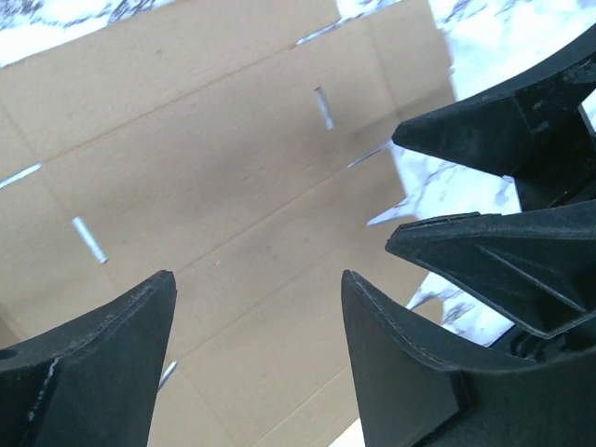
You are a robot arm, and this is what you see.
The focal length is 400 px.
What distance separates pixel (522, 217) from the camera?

~160 mm

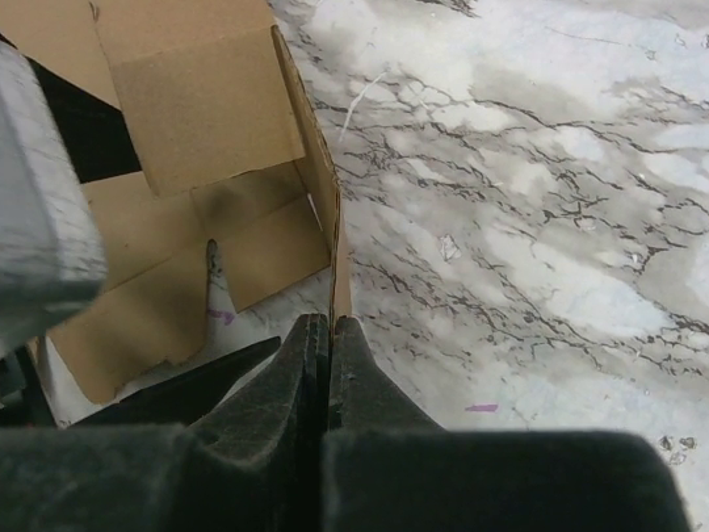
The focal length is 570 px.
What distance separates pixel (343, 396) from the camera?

~91 mm

